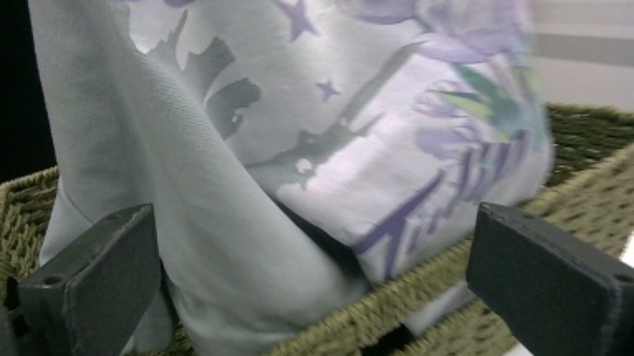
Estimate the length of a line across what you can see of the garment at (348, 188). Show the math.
Real size ~ 19.6 cm
Endpoints: (60, 188), (538, 188)
Size in the image = 538 - 60 = 478 px
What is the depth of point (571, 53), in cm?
115.7
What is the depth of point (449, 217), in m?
0.13
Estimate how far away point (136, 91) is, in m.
0.10
